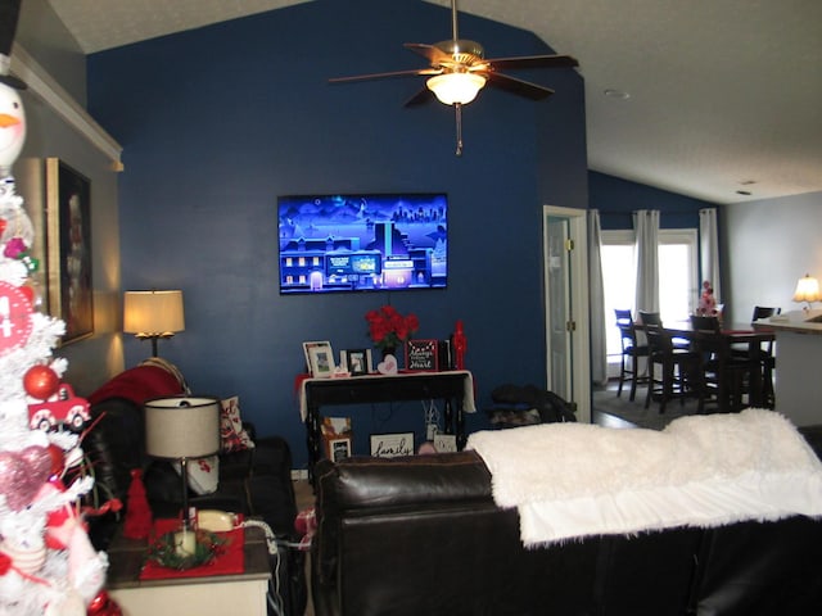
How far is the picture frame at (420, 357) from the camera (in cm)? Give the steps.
Opposite edges: (405, 355), (438, 355)
Actual span ≈ 24.2 cm
Span in the image = 438 - 405 = 33 px
Focal length ≈ 700 px
Depth = focal length × actual span / span in the image = 700 × 24.2 / 33 = 513.3 cm
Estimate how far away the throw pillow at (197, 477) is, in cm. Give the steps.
Opposite edges: (172, 463), (219, 463)
Actual span ≈ 21.4 cm
Span in the image = 219 - 172 = 47 px
Depth = focal length × actual span / span in the image = 700 × 21.4 / 47 = 318.7 cm
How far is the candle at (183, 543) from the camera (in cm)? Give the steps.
Opposite edges: (184, 528), (184, 558)
Actual span ≈ 9.2 cm
Span in the image = 558 - 528 = 30 px
Depth = focal length × actual span / span in the image = 700 × 9.2 / 30 = 214.7 cm
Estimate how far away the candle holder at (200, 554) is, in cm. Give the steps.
Opposite edges: (150, 549), (220, 551)
Actual span ≈ 21.4 cm
Span in the image = √((220 - 150)² + (551 - 549)²) = 70 px
Depth = focal length × actual span / span in the image = 700 × 21.4 / 70 = 214.0 cm
